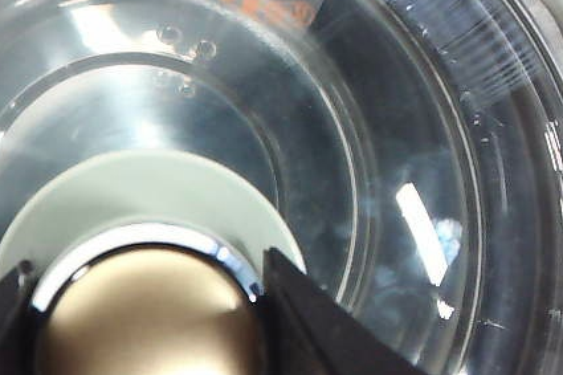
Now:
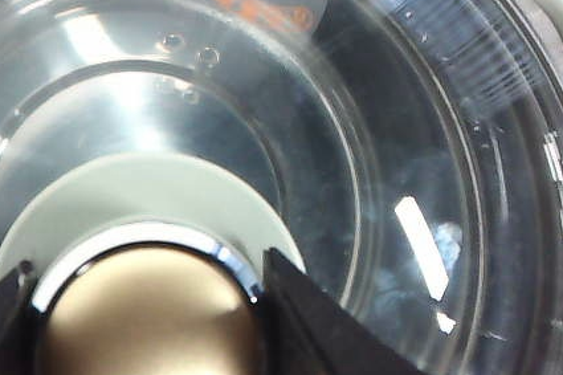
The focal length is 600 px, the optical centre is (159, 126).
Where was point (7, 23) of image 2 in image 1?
[3, 14]
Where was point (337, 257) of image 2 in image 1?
[336, 254]
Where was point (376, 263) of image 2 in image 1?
[375, 259]
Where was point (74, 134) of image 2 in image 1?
[71, 127]
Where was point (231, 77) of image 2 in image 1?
[229, 71]
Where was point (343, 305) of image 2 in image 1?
[340, 301]
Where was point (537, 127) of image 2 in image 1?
[536, 119]
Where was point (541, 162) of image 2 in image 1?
[541, 153]
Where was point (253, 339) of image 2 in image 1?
on the gripper
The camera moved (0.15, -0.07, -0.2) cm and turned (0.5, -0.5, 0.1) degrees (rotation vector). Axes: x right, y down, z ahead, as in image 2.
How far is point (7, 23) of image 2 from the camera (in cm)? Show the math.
Same point in image 1: (3, 14)
Lens distortion: small
Corrected for the turn = (3, 14) rotated by (-0.5, 0.5, -0.1) degrees = (9, 20)
Parallax in y = 20 - 23 = -3 px, too small to triangulate
Depth ≈ 21.0 cm
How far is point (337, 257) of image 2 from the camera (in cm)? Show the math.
Same point in image 1: (336, 254)
Lens distortion: small
Corrected for the turn = (336, 254) rotated by (-0.5, 0.5, -0.1) degrees = (342, 260)
Parallax in x = 342 - 337 = 5 px, too small to triangulate
Depth ≈ 25.9 cm
